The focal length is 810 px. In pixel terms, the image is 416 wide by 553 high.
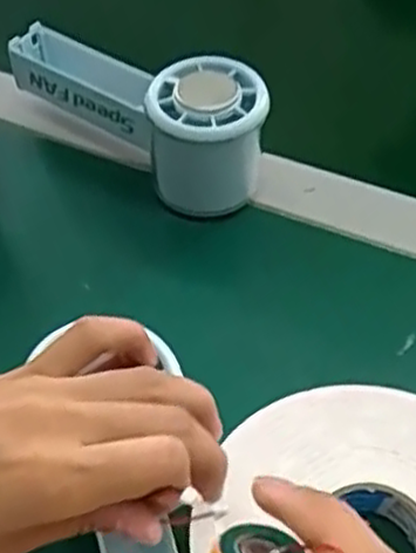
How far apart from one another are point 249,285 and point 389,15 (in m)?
0.85

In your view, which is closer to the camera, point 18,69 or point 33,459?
point 33,459

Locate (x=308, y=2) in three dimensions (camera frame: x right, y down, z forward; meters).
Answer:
(0.134, -0.366, 1.142)

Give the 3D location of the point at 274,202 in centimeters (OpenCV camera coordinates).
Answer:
(3.4, -3.8, 43.0)

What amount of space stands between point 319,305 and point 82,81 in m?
0.17

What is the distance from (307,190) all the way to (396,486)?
18.0 cm

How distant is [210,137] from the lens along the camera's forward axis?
1.255 feet

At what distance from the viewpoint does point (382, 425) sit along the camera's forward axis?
318 millimetres

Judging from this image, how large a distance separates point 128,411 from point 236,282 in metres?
0.18

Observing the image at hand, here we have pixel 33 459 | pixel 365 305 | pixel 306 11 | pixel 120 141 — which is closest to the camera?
pixel 33 459

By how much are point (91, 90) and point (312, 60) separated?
2.814 ft

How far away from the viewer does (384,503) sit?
308 millimetres

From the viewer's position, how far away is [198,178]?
40.7 centimetres

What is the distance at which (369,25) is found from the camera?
1164mm

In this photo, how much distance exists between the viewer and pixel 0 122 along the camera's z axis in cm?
47.2

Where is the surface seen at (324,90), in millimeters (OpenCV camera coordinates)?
(173, -278, 1267)

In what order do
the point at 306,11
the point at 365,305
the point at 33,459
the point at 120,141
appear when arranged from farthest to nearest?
1. the point at 306,11
2. the point at 120,141
3. the point at 365,305
4. the point at 33,459

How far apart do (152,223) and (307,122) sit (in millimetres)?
920

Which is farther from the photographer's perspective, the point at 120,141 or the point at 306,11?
the point at 306,11

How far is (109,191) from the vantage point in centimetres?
44.8

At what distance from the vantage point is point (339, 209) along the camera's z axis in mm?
426

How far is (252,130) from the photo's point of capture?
0.39 m
